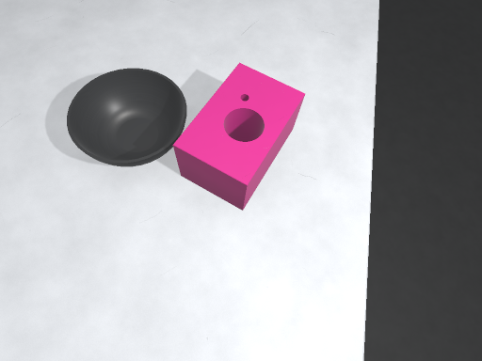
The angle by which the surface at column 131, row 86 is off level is 62 deg.
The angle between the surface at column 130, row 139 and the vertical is 90 deg.
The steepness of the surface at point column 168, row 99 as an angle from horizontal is 60 deg.
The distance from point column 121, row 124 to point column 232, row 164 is 0.17m.
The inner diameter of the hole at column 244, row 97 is 0.01m.
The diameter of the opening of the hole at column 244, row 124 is 0.04m.
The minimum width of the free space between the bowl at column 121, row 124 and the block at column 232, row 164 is 0.01m.
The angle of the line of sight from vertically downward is 26 deg.
